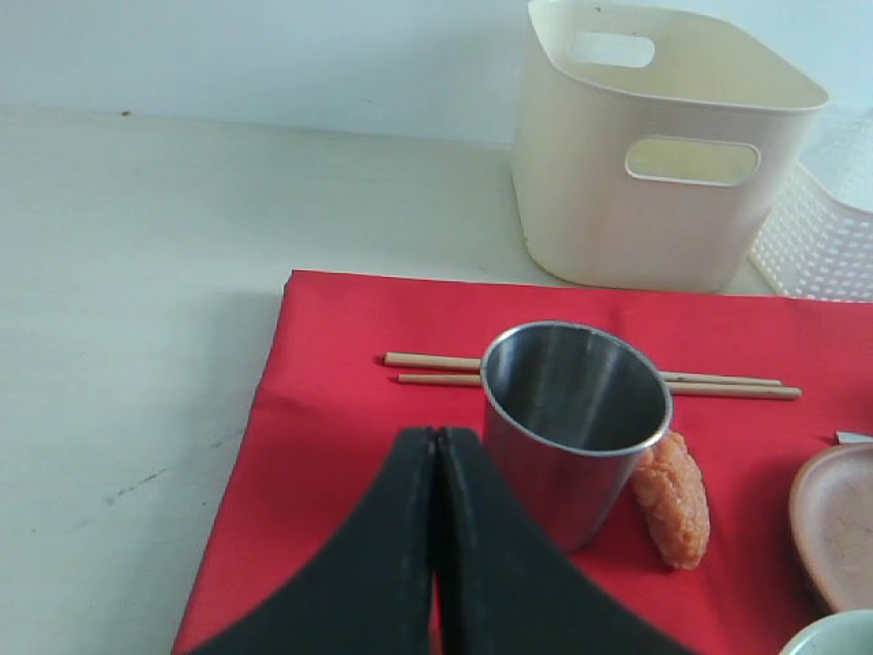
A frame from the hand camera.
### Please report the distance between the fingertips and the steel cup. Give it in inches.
8.3 in.

